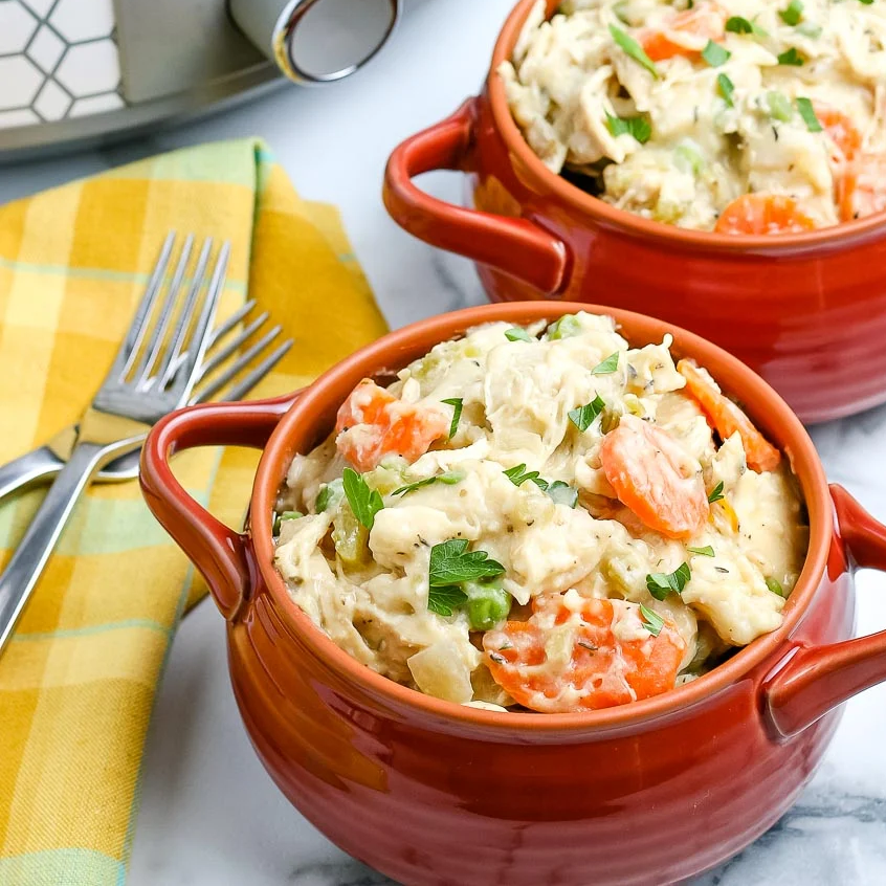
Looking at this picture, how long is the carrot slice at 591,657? Roughly 4.1 cm at its longest.
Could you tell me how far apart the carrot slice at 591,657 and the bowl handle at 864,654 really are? The distance is about 5.5 cm.
